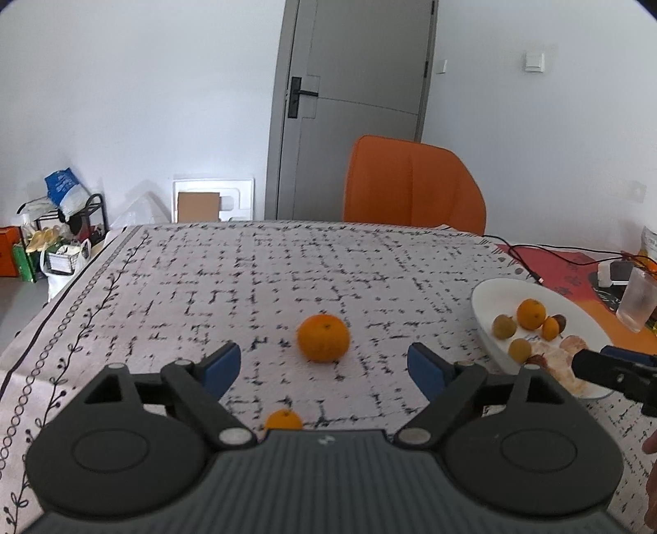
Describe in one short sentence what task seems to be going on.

Fruit seems to be getting picked up from the table, perhaps to go on the white plate.

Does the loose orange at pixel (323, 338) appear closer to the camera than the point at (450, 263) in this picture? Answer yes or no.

Yes

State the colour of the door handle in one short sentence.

The door handle is black.

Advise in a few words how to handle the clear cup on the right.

Grip the sides lightly, without squeezing.

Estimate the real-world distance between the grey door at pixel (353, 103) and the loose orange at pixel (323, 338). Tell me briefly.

Roughly 1.605m in a straight line.

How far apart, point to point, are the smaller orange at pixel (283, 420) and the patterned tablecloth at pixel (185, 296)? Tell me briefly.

Just about 0.184m.

